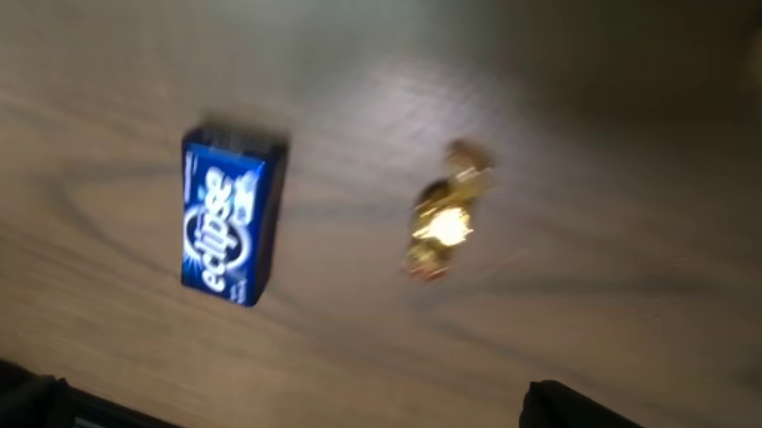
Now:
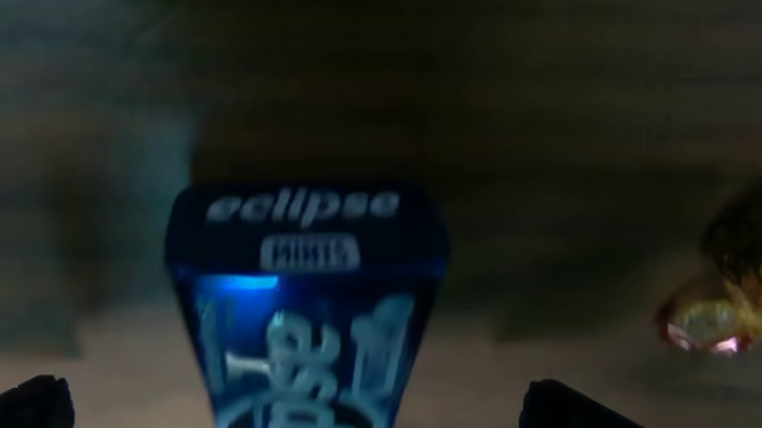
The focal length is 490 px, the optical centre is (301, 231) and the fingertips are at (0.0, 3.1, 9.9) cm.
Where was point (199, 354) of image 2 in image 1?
[183, 181]
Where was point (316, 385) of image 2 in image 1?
[221, 209]
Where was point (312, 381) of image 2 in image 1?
[219, 206]
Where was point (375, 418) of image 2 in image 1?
[243, 236]
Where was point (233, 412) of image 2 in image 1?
[190, 213]
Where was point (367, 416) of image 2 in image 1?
[240, 234]
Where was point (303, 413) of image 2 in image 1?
[216, 224]
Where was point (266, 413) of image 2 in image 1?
[202, 219]
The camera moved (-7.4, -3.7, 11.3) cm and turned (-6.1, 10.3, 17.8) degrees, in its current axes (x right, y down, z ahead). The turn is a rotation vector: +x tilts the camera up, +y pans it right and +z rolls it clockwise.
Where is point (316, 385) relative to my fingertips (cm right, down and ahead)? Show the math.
In image 1: (221, 209)
Lens distortion: small
Without the rotation = (221, 209) rotated by (6.1, -10.3, -17.8) degrees = (116, 196)
Parallax in x = 116 − 316 = -200 px
Pixels from centre = 116 − 301 = -185 px
Depth = (focal length × move right − pixels from centre × move ahead) ÷ parallax = (490 × (-7.4) − (-185) × 11.3) ÷ (-200) = (-3626 − (-2090.5)) ÷ (-200) = -1535.5 ÷ (-200) = 7.7 cm
Right of the camera = (x − centre x) × depth ÷ focal length = (316 − 301) × 7.7 ÷ 490 = 0.2 cm
Down from the camera = (y − centre y) × depth ÷ focal length = (385 − 231) × 7.7 ÷ 490 = 2.4 cm
From the fingertips = (right, down, depth) − fingertips = (0.2, 2.4, 7.7) − (0.0, 3.1, 9.9) = (0.2, -0.7, -2.2) cm
Between the fingers? maybe
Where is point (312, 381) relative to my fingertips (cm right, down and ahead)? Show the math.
In image 1: (219, 206)
Lens distortion: small
Without the rotation = (219, 206) rotated by (6.1, -10.3, -17.8) degrees = (112, 193)
Parallax in x = 112 − 312 = -200 px
Pixels from centre = 112 − 301 = -189 px
Depth = (focal length × move right − pixels from centre × move ahead) ÷ parallax = (490 × (-7.4) − (-189) × 11.3) ÷ (-200) = (-3626 − (-2135.7)) ÷ (-200) = -1490.3 ÷ (-200) = 7.5 cm
Right of the camera = (x − centre x) × depth ÷ focal length = (312 − 301) × 7.5 ÷ 490 = 0.2 cm
Down from the camera = (y − centre y) × depth ÷ focal length = (381 − 231) × 7.5 ÷ 490 = 2.3 cm
From the fingertips = (right, down, depth) − fingertips = (0.2, 2.3, 7.5) − (0.0, 3.1, 9.9) = (0.2, -0.8, -2.4) cm
Between the fingers? no
